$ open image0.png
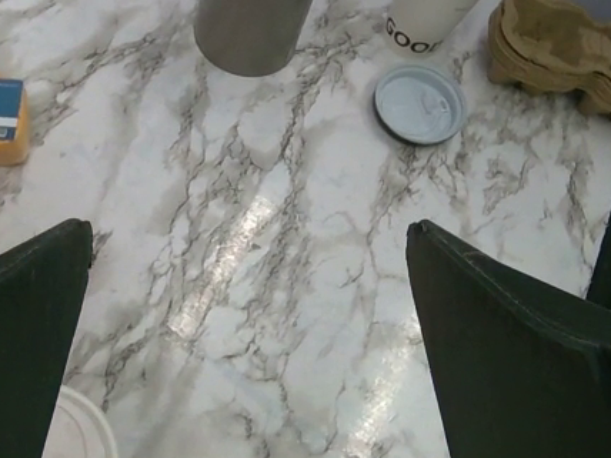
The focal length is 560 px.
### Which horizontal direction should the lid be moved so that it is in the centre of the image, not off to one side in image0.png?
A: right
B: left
B

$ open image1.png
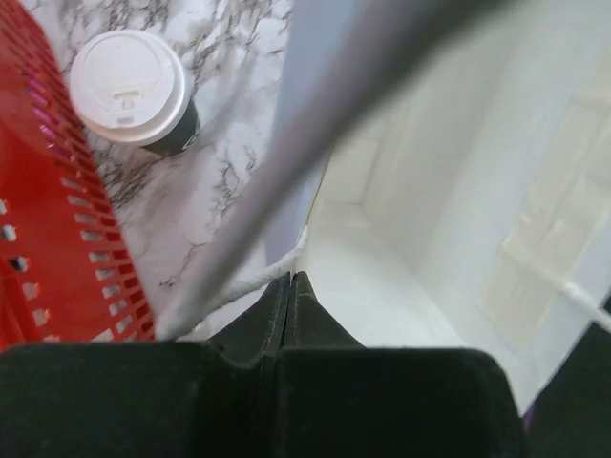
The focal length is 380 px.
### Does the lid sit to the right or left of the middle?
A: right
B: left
B

